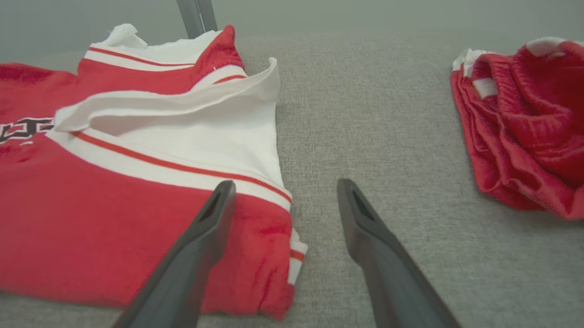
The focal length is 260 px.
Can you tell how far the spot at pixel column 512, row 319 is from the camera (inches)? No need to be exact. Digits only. 4
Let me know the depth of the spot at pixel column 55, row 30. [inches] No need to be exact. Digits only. 22
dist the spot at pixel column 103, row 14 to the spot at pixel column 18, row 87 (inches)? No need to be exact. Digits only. 19
